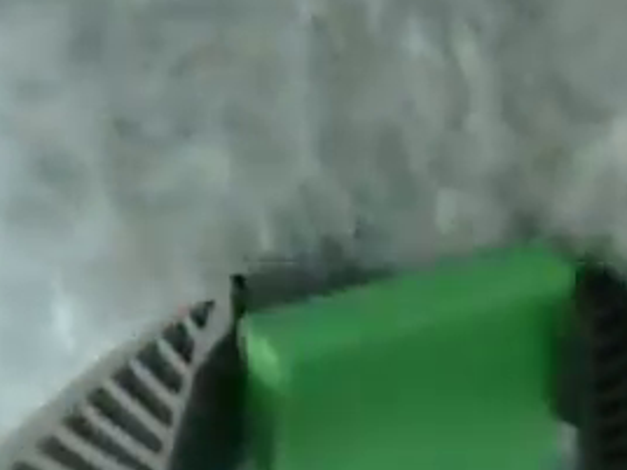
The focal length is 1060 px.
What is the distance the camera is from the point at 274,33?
98 millimetres

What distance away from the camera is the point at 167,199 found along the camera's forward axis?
105 mm

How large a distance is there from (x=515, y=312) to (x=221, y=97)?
3.5 cm

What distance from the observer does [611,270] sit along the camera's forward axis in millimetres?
109

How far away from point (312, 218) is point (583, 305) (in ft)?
0.093

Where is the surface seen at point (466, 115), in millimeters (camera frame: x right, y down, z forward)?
(15, -11, 102)

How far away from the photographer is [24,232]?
0.107 meters

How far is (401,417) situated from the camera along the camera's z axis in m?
0.105

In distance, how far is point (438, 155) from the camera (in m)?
0.103

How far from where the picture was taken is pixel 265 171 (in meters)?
0.104

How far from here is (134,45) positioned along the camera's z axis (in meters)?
0.098

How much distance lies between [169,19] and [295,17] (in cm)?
1.2

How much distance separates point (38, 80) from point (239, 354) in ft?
0.109

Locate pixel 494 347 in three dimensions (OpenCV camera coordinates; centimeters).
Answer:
(1.8, 1.1, 10.5)

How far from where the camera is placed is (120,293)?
110 mm

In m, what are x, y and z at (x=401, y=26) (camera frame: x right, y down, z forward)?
(0.008, -0.019, 0.098)

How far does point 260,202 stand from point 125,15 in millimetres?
22

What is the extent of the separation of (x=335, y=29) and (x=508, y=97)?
0.059ft
